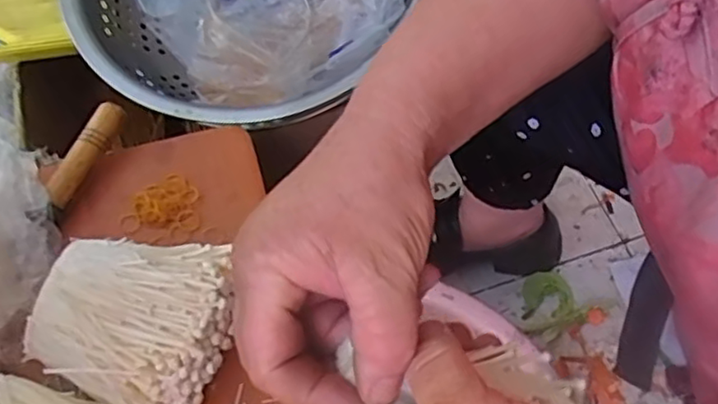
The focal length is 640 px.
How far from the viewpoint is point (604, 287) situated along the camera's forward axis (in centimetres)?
76.4

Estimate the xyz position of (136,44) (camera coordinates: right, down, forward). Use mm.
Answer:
(-236, -169, 706)

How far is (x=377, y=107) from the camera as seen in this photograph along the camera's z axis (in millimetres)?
268

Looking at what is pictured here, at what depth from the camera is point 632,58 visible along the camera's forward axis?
9.72 inches

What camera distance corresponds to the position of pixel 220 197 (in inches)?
21.12

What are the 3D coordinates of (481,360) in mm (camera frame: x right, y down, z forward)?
(54, 69, 282)

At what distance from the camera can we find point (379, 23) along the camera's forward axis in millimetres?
572

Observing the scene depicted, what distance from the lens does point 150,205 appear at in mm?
519

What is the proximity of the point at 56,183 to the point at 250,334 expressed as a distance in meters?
0.332

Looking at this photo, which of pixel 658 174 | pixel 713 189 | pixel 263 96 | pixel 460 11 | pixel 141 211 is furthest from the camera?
pixel 263 96

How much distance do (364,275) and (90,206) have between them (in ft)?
1.162

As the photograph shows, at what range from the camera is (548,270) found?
777 mm

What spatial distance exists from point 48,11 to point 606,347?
0.705 meters

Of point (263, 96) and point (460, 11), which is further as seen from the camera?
point (263, 96)

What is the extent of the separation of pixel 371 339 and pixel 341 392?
0.031 m

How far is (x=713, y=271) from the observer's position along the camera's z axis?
214 mm

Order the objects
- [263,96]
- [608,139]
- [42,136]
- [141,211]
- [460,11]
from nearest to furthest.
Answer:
[460,11]
[608,139]
[141,211]
[263,96]
[42,136]

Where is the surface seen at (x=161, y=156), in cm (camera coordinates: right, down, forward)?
(-16.4, -3.9, 55.5)

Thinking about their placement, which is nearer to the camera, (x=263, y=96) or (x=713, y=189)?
(x=713, y=189)

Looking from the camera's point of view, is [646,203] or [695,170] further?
[646,203]

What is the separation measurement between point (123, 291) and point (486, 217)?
1.291 ft

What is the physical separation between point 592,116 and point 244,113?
0.309 meters

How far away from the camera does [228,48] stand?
1.889 feet
